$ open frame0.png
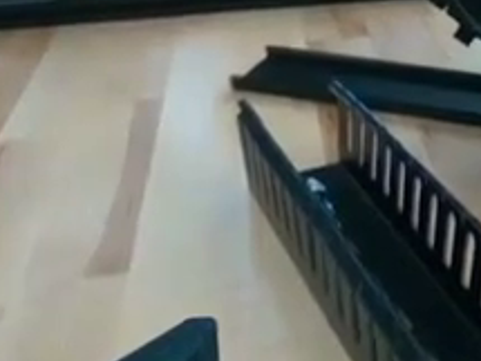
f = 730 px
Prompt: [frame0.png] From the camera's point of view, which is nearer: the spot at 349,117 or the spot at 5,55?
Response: spot at 349,117

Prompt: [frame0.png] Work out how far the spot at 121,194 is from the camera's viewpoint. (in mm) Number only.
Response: 377

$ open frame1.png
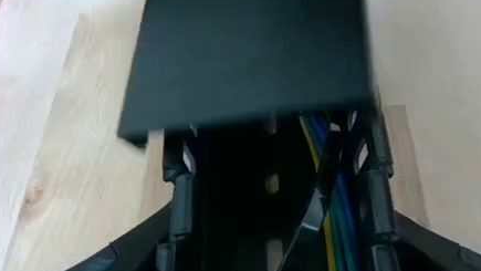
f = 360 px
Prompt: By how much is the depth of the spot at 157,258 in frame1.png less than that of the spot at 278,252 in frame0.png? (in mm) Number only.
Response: 247

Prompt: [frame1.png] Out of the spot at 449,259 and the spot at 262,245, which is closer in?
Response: spot at 449,259

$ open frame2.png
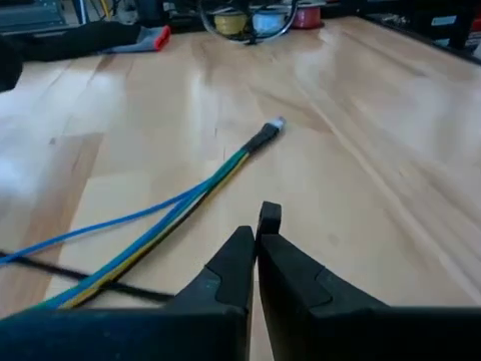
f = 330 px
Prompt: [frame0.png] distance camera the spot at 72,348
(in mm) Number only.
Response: 285

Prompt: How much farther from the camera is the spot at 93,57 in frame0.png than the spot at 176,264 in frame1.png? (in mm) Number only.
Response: 469

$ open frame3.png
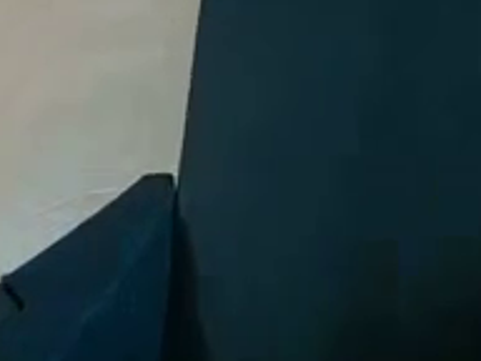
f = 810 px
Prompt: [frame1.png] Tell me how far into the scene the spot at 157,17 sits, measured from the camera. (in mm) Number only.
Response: 89

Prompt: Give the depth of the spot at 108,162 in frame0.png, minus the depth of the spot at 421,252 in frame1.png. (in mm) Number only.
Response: 336

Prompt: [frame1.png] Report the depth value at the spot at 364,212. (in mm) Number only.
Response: 73

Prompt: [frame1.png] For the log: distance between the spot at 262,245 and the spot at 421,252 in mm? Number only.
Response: 46

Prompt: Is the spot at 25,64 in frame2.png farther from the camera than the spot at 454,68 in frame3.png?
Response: yes

